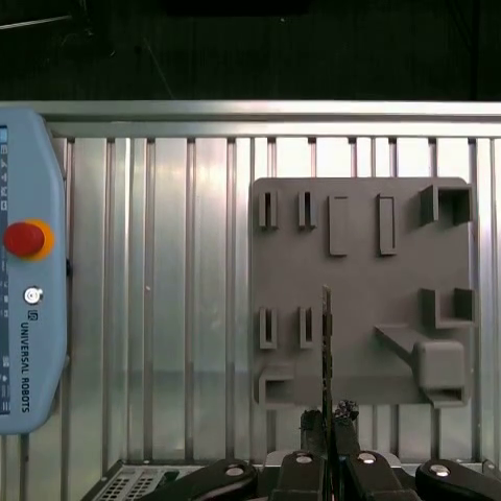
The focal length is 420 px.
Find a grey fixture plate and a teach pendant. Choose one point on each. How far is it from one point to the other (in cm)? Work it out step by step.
Grey fixture plate: pixel (363, 303), depth ≈ 39.4 cm
Teach pendant: pixel (8, 271), depth ≈ 36.6 cm
Difference in the image plane ≈ 32.2 cm
Depth difference = 39.4 − 36.6 = 2.8 cm
Total distance = √(difference in the image plane² + depth difference²) = √(32.2² + 2.8²) = 32.3 cm
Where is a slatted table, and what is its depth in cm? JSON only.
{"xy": [156, 314], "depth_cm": 39.8}
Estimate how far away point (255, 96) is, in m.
1.204
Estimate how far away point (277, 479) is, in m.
0.109
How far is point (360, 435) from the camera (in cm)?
39.7
